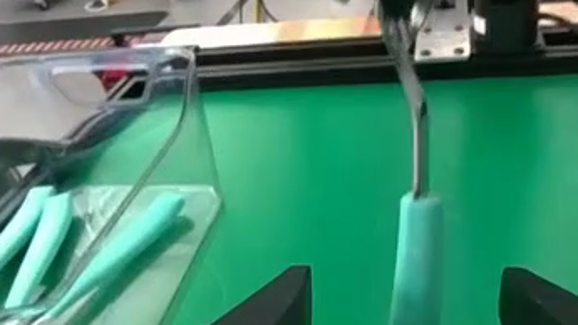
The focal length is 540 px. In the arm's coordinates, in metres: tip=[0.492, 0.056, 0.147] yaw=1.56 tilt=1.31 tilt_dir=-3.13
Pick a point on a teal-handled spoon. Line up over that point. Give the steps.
Teal-handled spoon: at (407, 305)
Where the gripper would land: (408, 288)
Offset right in the image ≈ -0.001 m
Offset up in the image ≈ -0.005 m
Image right, in the arm's axes = (cos(yaw), sin(yaw)) = (cos(1.56), sin(1.56)) = (0.011, 1.000)
Image up, in the arm's axes = (-sin(yaw), cos(yaw)) = (-1.000, 0.011)
Move = offset right × image right + offset up × image up = -0.001 × (0.011, 1.000) + (-0.005) × (-1.000, 0.011) = (0.005, -0.001) m
Target = tip + move = (0.492, 0.056) + (0.005, -0.001) = (0.497, 0.055) m
Length of the move = √(0.005² + (-0.001)²) = 0.005 m
Already lined up (within 0.02 m)? 0.005 < 0.02, so yes
